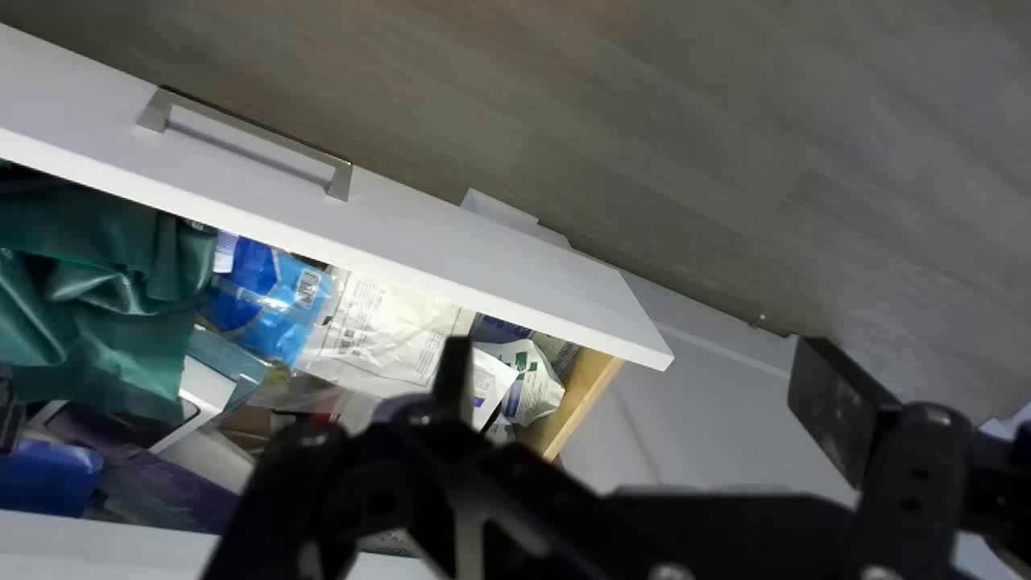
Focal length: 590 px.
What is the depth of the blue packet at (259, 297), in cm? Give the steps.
True size ≈ 8.9 cm
Edge pixels: (217, 275), (314, 325)
Size in the image = sqrt((314 - 217)^2 + (325 - 275)^2) = 109 px
Depth = focal length * true size / size in the image = 590 * 8.9 / 109 = 48.2 cm
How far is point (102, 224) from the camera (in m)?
0.418
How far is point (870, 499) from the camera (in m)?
0.085
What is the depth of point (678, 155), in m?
1.171
